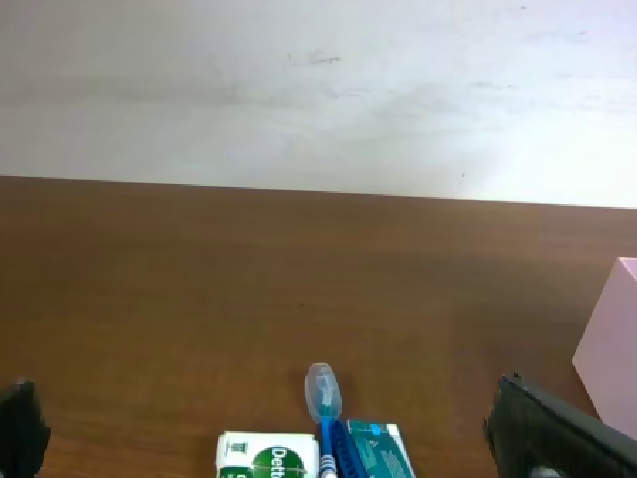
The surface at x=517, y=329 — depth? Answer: 15.6 in
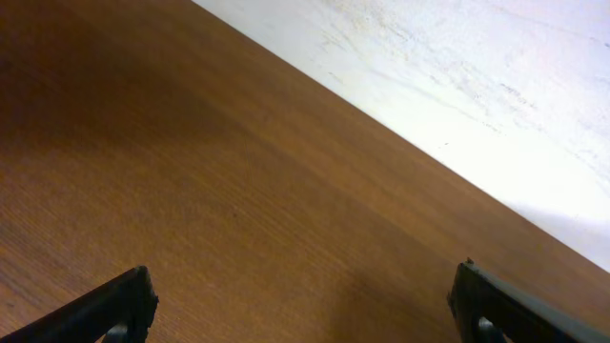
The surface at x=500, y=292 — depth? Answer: 2.9 in
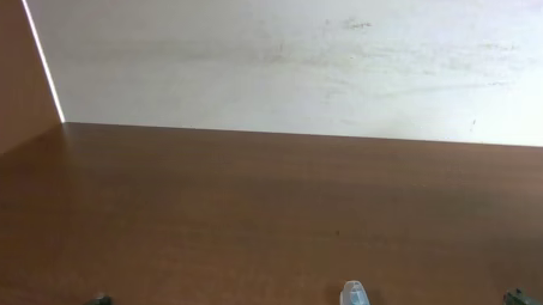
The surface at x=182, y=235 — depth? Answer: 16.3 in
